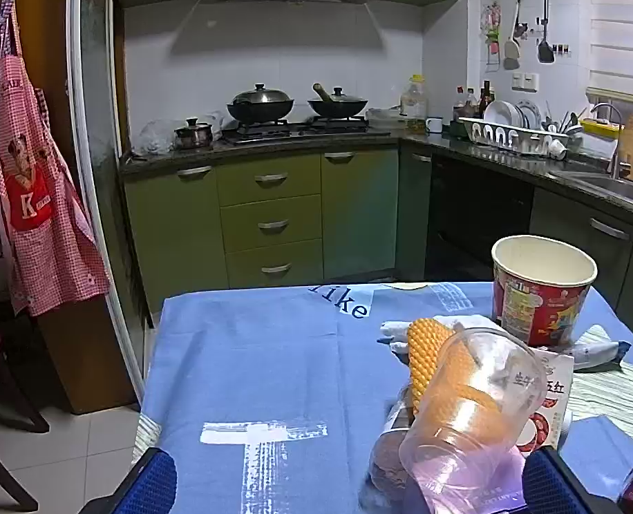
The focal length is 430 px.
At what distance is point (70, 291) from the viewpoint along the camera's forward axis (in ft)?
3.620

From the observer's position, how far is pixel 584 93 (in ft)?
4.945

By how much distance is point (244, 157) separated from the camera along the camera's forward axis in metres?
1.792

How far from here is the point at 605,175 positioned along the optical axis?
4.345 ft

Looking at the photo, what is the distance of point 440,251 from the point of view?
1.796 m

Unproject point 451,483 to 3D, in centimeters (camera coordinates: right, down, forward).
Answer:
(8.0, 13.1, 21.6)

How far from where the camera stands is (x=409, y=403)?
1.048ft

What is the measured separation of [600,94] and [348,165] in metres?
1.208

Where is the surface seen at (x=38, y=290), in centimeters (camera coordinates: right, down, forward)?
(-81.2, 5.9, 105.1)

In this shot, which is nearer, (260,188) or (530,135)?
(530,135)

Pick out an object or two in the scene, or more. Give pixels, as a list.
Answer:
- clear plastic cup (468, 410)

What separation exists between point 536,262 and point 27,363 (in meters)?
2.116

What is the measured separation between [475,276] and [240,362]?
1324mm

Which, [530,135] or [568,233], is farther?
[530,135]

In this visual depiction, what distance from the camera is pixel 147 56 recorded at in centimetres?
193.9

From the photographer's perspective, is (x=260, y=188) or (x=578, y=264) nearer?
(x=578, y=264)

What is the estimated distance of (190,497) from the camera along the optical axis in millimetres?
295

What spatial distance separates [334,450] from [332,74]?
2298 mm
